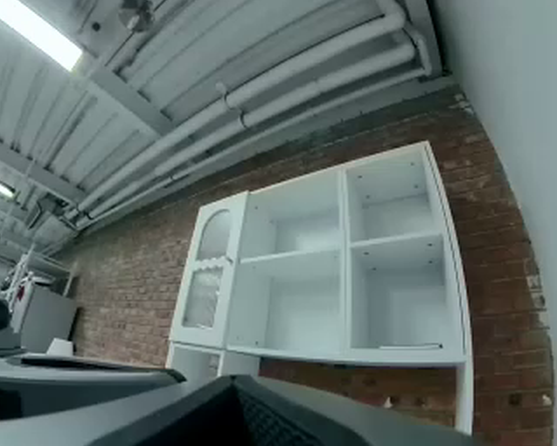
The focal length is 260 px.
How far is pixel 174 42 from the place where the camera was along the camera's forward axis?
148.3cm

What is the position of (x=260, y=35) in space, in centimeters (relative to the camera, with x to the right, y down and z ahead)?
(-8.3, -115.8, 147.3)

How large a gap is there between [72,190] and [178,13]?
2.633 m

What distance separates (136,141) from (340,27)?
190.4 centimetres

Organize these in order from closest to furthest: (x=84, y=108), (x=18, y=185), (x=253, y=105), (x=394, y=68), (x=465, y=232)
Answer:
(x=465, y=232) < (x=394, y=68) < (x=253, y=105) < (x=84, y=108) < (x=18, y=185)

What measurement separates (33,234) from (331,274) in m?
5.078

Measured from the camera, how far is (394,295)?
0.868 m

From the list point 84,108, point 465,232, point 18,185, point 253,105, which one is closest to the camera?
point 465,232

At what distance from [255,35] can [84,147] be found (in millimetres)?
2017

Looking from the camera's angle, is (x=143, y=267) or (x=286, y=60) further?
(x=143, y=267)

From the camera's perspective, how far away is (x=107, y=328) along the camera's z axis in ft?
5.873

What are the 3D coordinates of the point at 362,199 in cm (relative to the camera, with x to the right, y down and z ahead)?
(34.2, -9.7, 106.9)

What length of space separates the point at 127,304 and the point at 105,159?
5.270ft

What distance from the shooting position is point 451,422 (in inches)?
24.55

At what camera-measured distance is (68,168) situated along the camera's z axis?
2.521 m

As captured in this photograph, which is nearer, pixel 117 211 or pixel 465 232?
pixel 465 232

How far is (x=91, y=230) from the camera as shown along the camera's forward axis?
3124 millimetres

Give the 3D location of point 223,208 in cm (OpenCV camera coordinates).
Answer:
(-24.4, -6.9, 116.2)

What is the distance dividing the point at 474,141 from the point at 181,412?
4.636 ft

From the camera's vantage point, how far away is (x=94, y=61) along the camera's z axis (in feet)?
4.387

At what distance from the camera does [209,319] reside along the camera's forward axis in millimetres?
897

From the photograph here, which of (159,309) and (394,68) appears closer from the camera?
(394,68)

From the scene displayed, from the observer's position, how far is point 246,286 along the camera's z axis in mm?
976
